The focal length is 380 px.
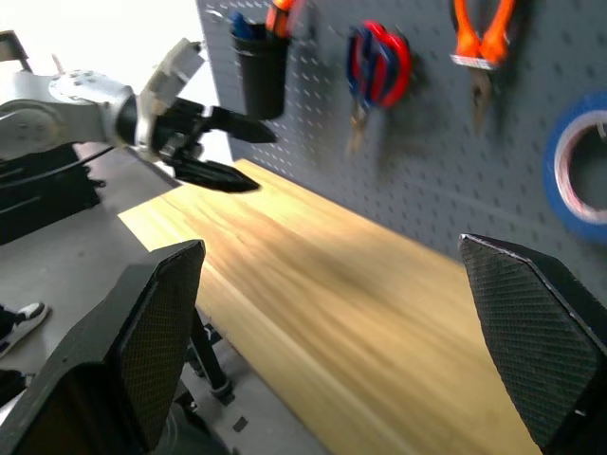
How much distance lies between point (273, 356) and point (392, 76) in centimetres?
33.7

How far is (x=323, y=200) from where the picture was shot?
2.166 feet

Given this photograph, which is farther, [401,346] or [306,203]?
[306,203]

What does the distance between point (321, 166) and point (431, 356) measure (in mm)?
371

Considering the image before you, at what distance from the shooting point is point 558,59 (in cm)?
31.5

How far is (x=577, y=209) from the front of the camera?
1.069ft

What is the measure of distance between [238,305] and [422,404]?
0.247m

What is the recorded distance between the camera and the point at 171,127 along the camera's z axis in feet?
1.202

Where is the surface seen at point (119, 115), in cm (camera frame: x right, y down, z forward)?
(-17.5, -10.7, 35.7)

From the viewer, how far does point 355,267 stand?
518mm

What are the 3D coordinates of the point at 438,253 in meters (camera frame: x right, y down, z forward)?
(0.193, 0.039, 0.521)

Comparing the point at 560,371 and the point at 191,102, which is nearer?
the point at 560,371

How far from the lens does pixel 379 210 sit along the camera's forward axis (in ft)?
1.950

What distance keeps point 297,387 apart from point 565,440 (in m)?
0.349

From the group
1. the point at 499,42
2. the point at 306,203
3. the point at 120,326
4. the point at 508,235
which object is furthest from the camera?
the point at 306,203

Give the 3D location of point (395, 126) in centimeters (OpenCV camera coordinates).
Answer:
(12.3, -12.9, 48.4)

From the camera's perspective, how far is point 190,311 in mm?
92

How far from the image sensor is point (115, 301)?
67mm

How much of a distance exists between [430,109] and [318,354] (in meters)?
0.308

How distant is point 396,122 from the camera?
0.478 m

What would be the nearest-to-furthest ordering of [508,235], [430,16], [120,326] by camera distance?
1. [120,326]
2. [430,16]
3. [508,235]

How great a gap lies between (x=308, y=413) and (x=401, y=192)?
1.058 feet

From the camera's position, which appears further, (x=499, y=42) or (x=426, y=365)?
(x=426, y=365)
